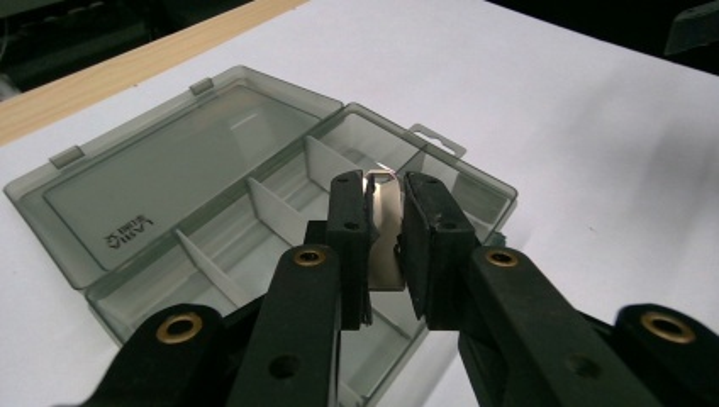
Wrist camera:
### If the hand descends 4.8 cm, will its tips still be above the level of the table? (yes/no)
yes

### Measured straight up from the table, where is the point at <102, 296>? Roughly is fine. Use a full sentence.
Measured up from the table, the point at <102, 296> is at 3 cm.

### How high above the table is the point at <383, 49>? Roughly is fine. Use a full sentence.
The point at <383, 49> is 0 cm above the table.

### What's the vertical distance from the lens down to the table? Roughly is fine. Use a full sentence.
The lens's height over the table is 20 cm.

